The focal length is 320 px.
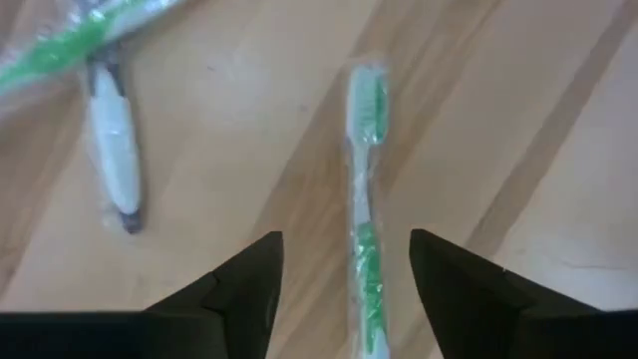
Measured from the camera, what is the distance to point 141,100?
140 mm

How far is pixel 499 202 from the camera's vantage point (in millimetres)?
146

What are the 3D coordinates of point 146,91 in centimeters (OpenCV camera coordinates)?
(-7.6, -4.0, 13.9)

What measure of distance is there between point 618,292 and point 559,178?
64 millimetres

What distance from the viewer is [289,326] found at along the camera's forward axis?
0.507ft

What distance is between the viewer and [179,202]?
14.6 centimetres

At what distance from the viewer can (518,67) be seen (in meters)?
0.138

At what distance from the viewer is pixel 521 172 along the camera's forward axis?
144 mm

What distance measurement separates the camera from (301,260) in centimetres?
15.0

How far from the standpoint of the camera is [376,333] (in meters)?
0.152

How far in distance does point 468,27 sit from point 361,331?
0.145m

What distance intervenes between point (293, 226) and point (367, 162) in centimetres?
4.4

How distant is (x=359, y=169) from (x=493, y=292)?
0.086 meters

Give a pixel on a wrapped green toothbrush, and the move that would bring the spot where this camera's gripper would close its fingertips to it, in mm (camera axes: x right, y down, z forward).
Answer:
(364, 199), offset (9, -11, 36)

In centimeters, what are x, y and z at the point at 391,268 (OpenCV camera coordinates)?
(3.3, 4.0, 15.1)
